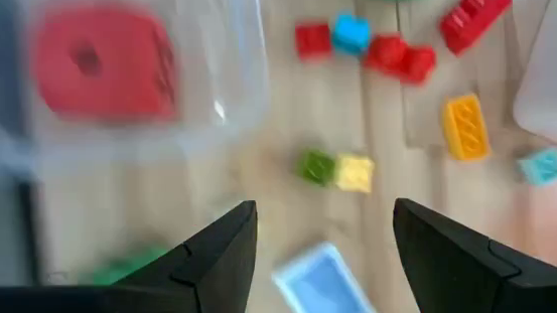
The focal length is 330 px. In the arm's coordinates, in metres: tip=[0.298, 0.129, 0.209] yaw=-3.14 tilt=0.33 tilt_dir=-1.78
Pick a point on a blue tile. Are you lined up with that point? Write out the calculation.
Blue tile: pixel (324, 291)
Spot straight below the gripper: (296, 174)
Offset right in the picture ~ 0.027 m
Offset up in the picture ~ -0.114 m
Picture right, in the arm's axes = (cos(yaw), sin(yaw)) = (cos(-3.14), sin(-3.14)) = (-1.000, -0.002)
Picture up, in the arm's axes = (-sin(yaw), cos(yaw)) = (0.002, -1.000)
Move = offset right * picture right + offset up * picture up = 0.027 * (-1.000, -0.002) + (-0.114) * (0.002, -1.000) = (-0.027, 0.114) m
New position = tip + move = (0.298, 0.129) + (-0.027, 0.114) = (0.271, 0.243) m
Distance to move = sqrt((-0.027)**2 + 0.114**2) = 0.117 m
Lined up (within 0.02 m)? 0.117 >= 0.02, so no
